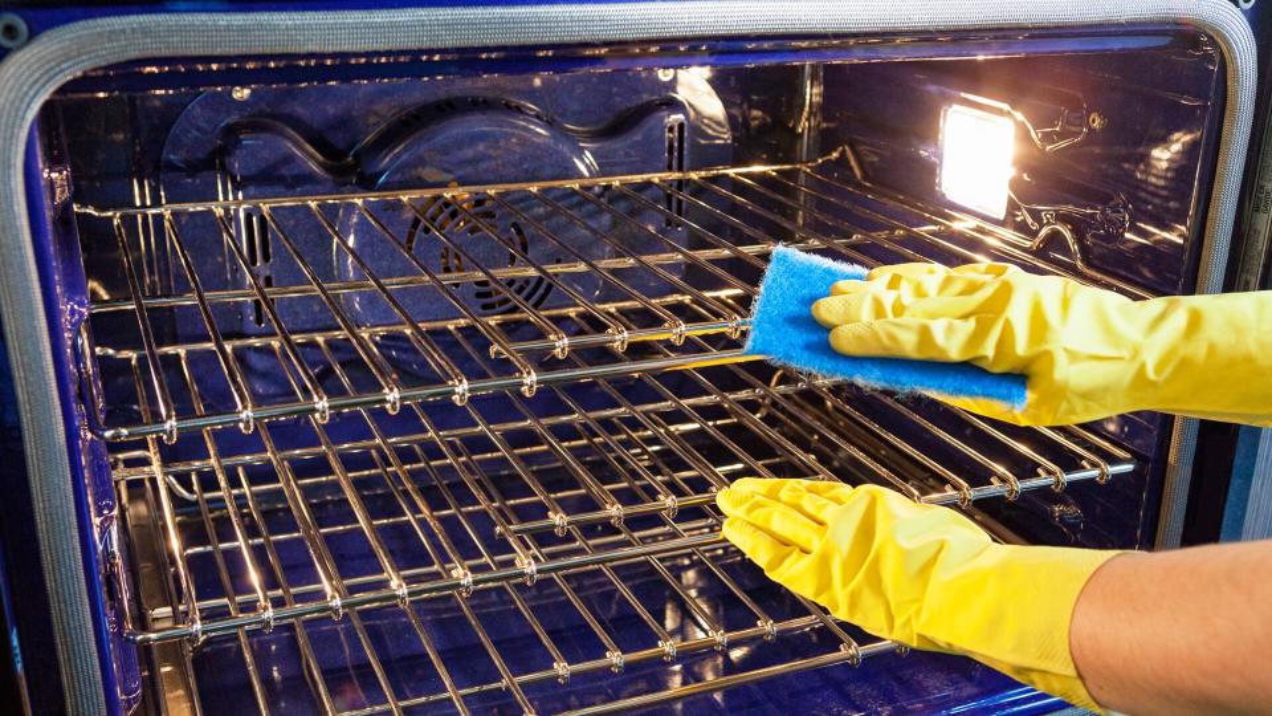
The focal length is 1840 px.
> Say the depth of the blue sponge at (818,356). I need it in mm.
The camera is 848 millimeters from the blue sponge at (818,356).
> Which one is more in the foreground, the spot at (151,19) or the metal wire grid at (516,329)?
The spot at (151,19) is in front.
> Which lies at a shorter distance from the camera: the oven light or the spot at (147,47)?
The spot at (147,47) is closer.
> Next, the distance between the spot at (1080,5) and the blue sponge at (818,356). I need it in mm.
Somewhere around 200 millimeters.
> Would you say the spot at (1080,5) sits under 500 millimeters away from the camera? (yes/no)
No.
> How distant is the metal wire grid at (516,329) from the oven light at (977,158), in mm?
308 millimeters or so.
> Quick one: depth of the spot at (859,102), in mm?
1165 millimeters, roughly.
